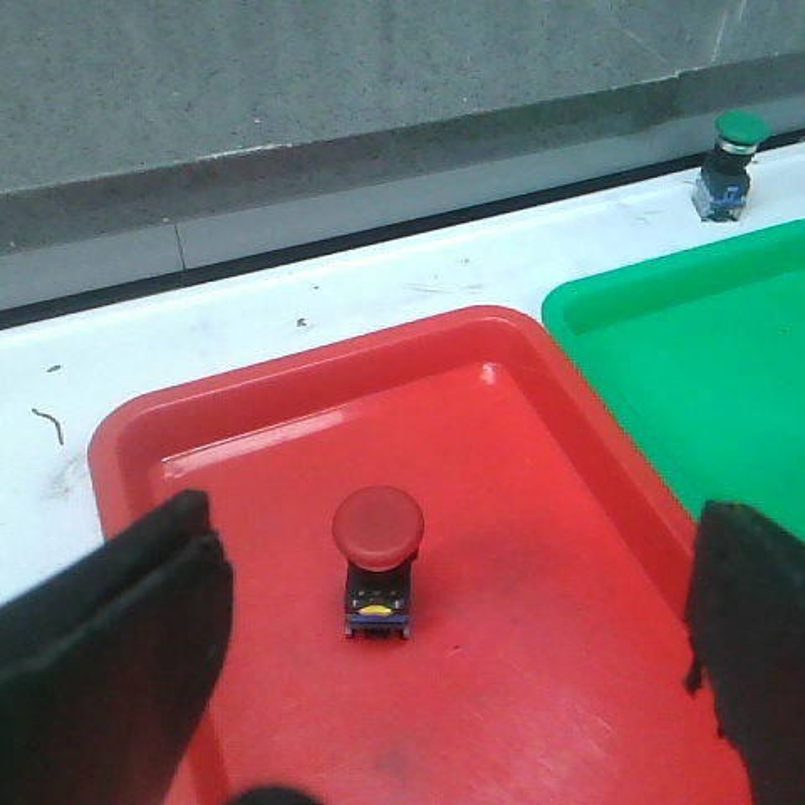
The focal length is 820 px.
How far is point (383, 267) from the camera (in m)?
0.583
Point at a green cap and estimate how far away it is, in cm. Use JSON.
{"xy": [740, 126], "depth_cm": 60.6}
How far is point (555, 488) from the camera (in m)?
0.452
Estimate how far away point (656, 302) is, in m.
0.560
